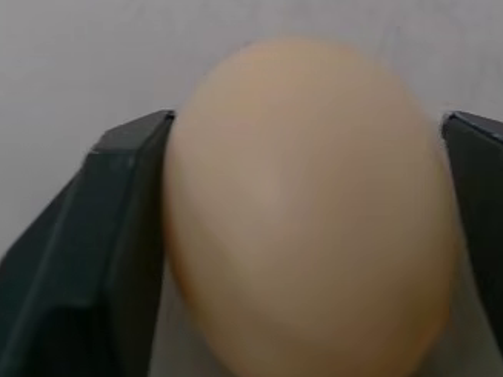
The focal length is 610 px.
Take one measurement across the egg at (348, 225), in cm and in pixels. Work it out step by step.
True size: about 3.9 cm
Edges: (163, 225), (456, 225)
Size in the image = 456 - 163 = 293 px
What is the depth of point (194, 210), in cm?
7.8
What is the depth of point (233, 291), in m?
0.074
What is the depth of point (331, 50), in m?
0.093
